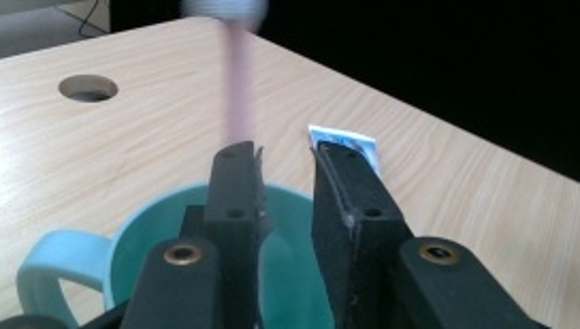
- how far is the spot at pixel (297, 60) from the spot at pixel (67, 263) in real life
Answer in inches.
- Around 17.5 inches
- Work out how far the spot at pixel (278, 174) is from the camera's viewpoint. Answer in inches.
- Around 13.8 inches
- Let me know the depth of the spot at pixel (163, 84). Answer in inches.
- Around 16.4 inches
